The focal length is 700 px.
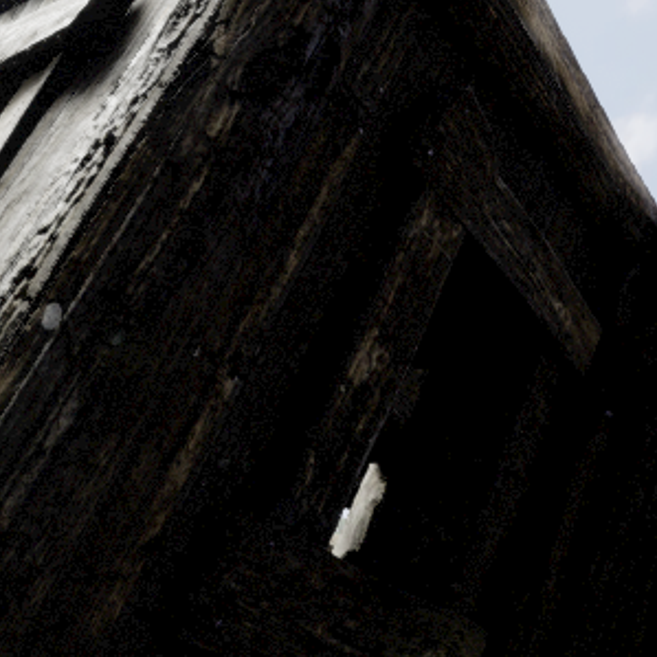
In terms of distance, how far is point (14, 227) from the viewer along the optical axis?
1413 mm

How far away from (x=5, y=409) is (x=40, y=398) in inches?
2.4

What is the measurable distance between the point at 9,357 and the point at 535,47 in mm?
1820

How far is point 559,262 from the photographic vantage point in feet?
8.46

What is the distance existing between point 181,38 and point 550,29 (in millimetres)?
1374

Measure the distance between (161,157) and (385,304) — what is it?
28.4 inches

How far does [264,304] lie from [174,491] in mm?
470

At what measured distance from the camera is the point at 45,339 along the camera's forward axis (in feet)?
3.75

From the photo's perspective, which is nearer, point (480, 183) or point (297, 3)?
point (297, 3)

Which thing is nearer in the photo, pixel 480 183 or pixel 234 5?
pixel 234 5

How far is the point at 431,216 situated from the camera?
1.98 metres

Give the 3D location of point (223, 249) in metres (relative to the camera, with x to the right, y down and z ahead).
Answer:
(-0.21, -0.15, 1.38)

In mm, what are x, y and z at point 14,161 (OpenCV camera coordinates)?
(-784, -411, 1702)

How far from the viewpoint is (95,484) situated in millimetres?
1157

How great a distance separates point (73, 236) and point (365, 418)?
34.1 inches

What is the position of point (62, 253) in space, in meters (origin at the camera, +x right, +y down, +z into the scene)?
(-0.48, -0.13, 1.23)

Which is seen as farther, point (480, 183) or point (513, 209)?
point (513, 209)

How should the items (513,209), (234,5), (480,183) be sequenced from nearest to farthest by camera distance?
(234,5), (480,183), (513,209)

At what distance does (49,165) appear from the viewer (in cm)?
151

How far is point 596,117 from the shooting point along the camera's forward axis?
9.07 ft

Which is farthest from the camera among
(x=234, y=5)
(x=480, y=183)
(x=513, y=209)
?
(x=513, y=209)

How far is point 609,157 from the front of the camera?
288 centimetres

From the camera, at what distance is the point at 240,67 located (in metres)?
1.45
